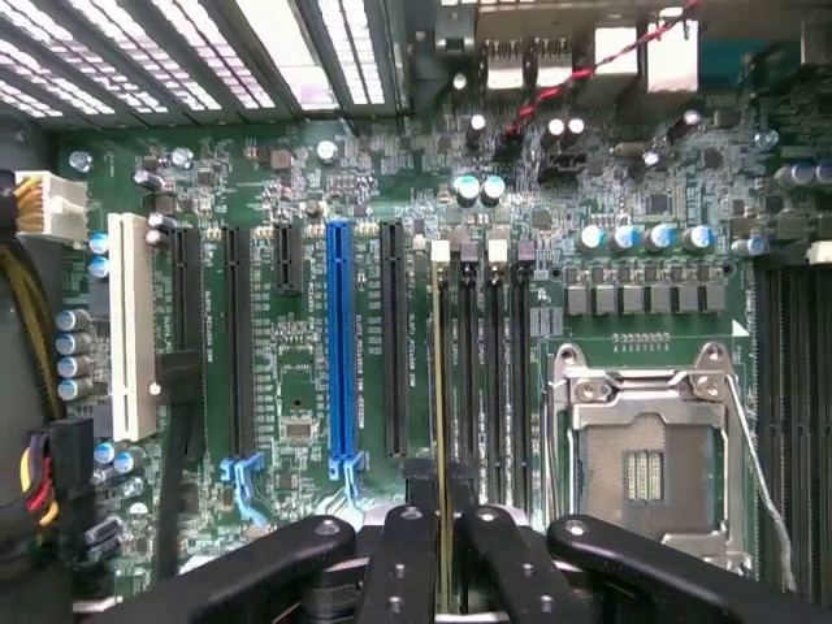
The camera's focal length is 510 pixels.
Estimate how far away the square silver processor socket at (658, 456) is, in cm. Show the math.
Real span ≈ 7.7 cm
Opposite edges: (544, 458), (744, 456)
Apparent span = √((744 − 544)² + (458 − 456)²) = 200 px
Depth = focal length × real span ÷ apparent span = 510 × 7.7 ÷ 200 = 19.6 cm
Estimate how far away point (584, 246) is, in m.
0.20
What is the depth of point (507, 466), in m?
0.20
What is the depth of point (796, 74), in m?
0.18
